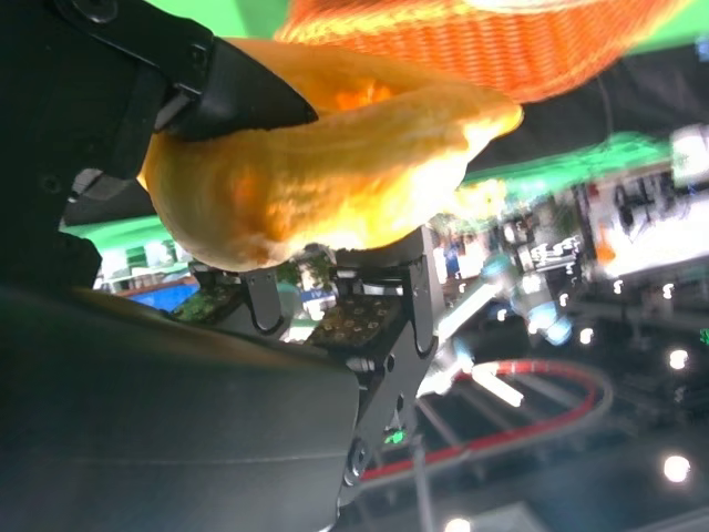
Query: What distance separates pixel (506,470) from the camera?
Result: 368.0 cm.
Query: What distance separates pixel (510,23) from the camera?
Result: 40.0 cm.
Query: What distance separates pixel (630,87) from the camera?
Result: 87.9 cm.
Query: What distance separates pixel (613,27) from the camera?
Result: 37.5 cm.
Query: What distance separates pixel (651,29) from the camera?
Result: 36.0 cm.
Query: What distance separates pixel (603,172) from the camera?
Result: 105.2 cm.
